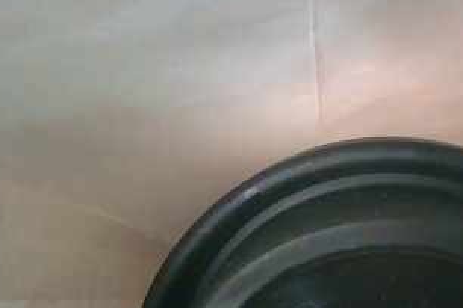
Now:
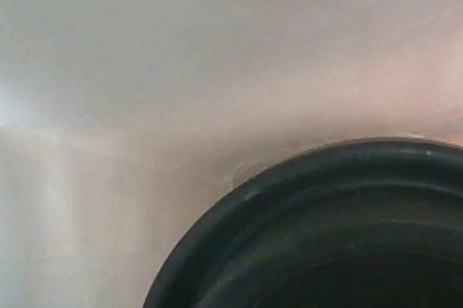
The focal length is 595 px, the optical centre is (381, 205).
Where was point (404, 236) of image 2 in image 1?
moved
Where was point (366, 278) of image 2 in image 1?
moved
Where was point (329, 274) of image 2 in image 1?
moved
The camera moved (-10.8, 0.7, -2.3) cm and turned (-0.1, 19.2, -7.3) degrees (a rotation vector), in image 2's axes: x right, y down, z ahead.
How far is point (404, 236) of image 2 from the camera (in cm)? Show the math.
Match in image 1: it moved, so can't triangulate
Estimated depth ≈ 8.2 cm
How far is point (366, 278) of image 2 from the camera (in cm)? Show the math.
Match in image 1: it moved, so can't triangulate
Estimated depth ≈ 8.5 cm
